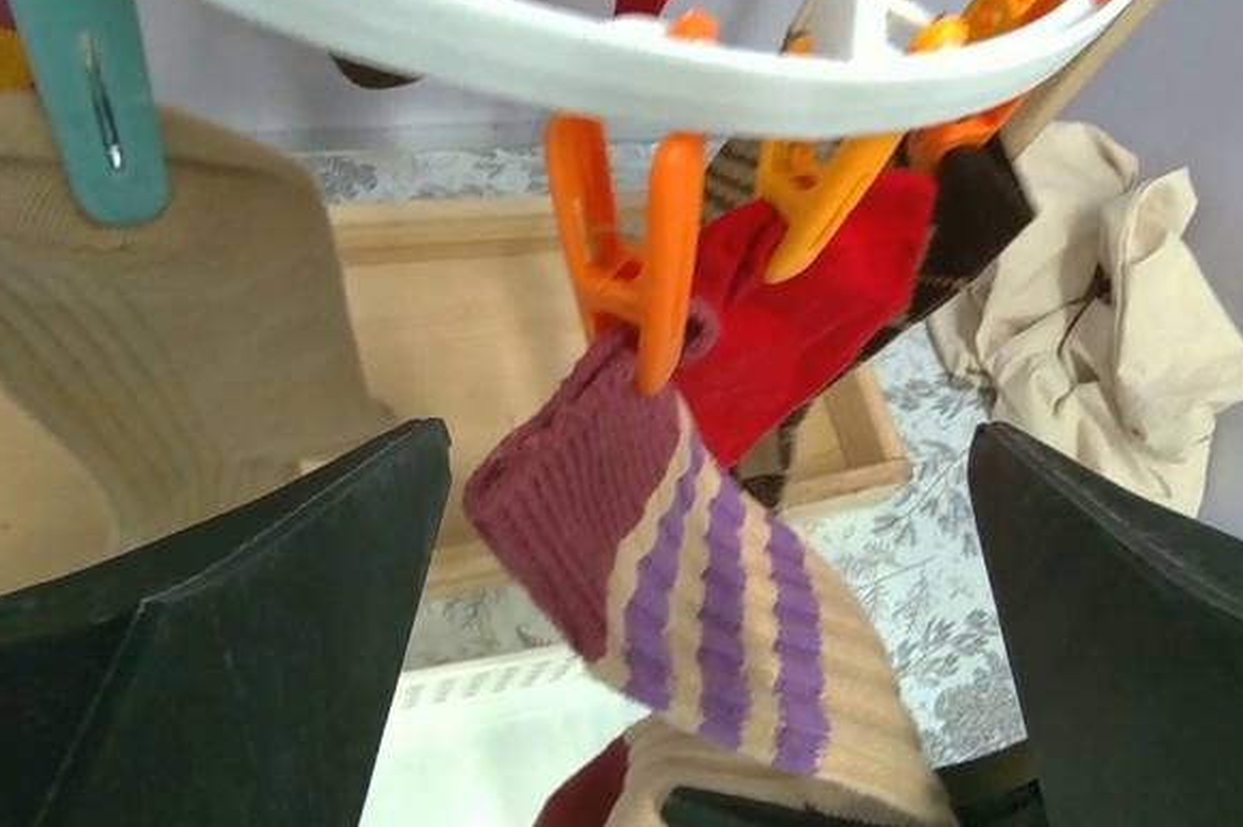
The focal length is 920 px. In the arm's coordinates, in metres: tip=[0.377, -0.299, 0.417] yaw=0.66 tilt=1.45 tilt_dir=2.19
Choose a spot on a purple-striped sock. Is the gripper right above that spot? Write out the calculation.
Purple-striped sock: at (669, 549)
Where the gripper would land: (613, 555)
Gap right in the picture ~ 0.016 m
Gap up in the picture ~ 0.008 m
Picture right, in the arm's axes = (cos(yaw), sin(yaw)) = (cos(0.66), sin(0.66)) = (0.790, 0.613)
Picture up, in the arm's axes = (-sin(yaw), cos(yaw)) = (-0.613, 0.790)
Move = gap right * picture right + gap up * picture up = 0.016 * (0.790, 0.613) + 0.008 * (-0.613, 0.790) = (0.008, 0.016) m
Goal = tip + move = (0.377, -0.299) + (0.008, 0.016) = (0.385, -0.283) m
Length of the move = sqrt(0.008**2 + 0.016**2) = 0.018 m
Lined up (within 0.02 m)? 0.018 < 0.02, so yes
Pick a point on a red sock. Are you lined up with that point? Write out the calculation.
Red sock: at (800, 316)
Where the gripper would land: (613, 555)
Gap right in the picture ~ 0.048 m
Gap up in the picture ~ 0.074 m
Picture right, in the arm's axes = (cos(yaw), sin(yaw)) = (cos(0.66), sin(0.66)) = (0.790, 0.613)
Picture up, in the arm's axes = (-sin(yaw), cos(yaw)) = (-0.613, 0.790)
Move = gap right * picture right + gap up * picture up = 0.048 * (0.790, 0.613) + 0.074 * (-0.613, 0.790) = (-0.007, 0.088) m
Goal = tip + move = (0.377, -0.299) + (-0.007, 0.088) = (0.370, -0.211) m
Length of the move = sqrt((-0.007)**2 + 0.088**2) = 0.088 m
Lined up (within 0.02 m)? 0.088 >= 0.02, so no
